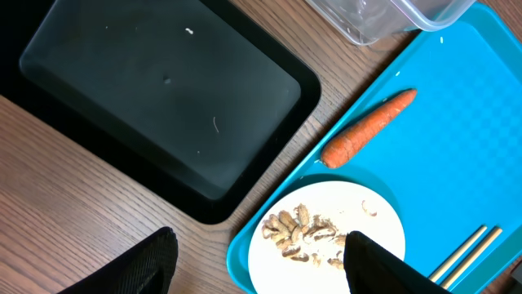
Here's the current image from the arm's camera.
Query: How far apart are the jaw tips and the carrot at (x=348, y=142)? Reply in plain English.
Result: Roughly 20.7 cm.
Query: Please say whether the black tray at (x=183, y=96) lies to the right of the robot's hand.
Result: no
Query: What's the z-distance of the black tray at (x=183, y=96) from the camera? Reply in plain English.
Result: About 27.9 cm from the camera.
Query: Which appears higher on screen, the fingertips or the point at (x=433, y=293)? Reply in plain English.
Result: The fingertips are higher in the 2D image.
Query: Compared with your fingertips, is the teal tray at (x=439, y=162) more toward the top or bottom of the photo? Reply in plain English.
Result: The teal tray at (x=439, y=162) is nearer the top of the photo than the fingertips.
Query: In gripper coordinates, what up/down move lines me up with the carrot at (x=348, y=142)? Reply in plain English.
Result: The TCP, moving up or down in gripper coordinates to center on the carrot at (x=348, y=142), needs to go 4.5 cm down.
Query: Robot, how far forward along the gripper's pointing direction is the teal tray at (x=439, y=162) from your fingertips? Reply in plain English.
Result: Around 20.9 cm to go.
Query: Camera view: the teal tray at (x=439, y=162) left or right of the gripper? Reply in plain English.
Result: For the teal tray at (x=439, y=162), it's right.
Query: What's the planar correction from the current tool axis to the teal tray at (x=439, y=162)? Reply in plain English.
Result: Move 21.6 cm to the right and 8.5 cm down.
